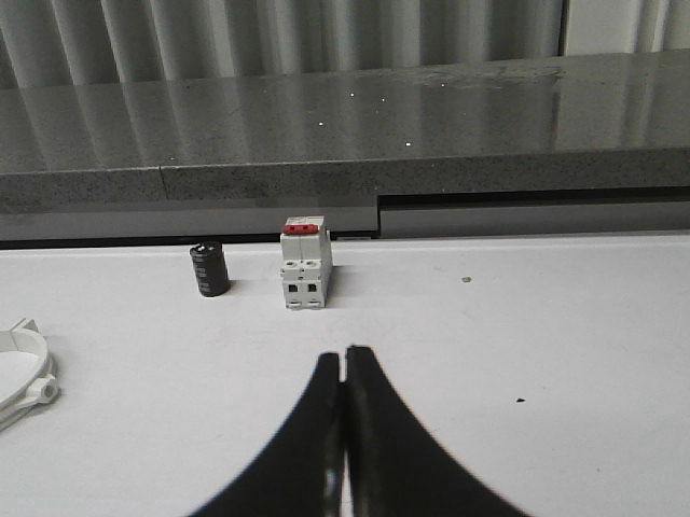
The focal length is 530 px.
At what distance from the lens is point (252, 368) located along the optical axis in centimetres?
40.9

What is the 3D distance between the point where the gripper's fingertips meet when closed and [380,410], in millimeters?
31

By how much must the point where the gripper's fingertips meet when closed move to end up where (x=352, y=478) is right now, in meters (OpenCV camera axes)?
(-0.001, 0.009, -0.022)

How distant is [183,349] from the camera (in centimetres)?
43.8

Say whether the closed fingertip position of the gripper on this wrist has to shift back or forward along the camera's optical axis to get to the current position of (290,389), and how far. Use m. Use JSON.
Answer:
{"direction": "forward", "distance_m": 0.269}

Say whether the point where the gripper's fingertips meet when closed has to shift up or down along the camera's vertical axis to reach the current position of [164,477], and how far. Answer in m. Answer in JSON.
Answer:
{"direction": "down", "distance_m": 0.108}

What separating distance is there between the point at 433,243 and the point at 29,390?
387mm

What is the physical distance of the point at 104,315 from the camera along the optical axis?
49.4 centimetres

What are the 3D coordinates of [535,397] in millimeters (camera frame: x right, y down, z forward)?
(130, 102, 360)

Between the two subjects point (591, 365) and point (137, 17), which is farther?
point (137, 17)

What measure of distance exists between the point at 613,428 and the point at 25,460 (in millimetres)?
373

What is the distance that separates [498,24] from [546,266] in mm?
685

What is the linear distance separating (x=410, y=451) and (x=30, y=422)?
389 millimetres

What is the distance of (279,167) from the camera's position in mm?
550

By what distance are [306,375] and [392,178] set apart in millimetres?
235

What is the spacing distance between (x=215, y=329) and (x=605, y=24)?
96.6 cm

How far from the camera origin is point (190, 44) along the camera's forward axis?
1120mm

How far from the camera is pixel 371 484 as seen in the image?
0.223ft

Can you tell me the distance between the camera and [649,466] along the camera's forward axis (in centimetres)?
30.4

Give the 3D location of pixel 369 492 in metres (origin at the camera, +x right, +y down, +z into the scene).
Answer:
(0.003, 0.031, 0.067)

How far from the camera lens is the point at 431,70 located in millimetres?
999

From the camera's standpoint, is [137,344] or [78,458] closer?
[78,458]

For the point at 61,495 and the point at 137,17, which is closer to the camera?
the point at 61,495

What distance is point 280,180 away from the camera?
55.6cm

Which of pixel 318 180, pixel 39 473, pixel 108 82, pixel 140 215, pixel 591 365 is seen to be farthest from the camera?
pixel 108 82

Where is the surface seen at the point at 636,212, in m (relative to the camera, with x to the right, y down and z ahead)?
(0.305, -0.034, 0.553)

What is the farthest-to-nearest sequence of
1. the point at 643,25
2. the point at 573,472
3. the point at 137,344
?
the point at 643,25 → the point at 137,344 → the point at 573,472
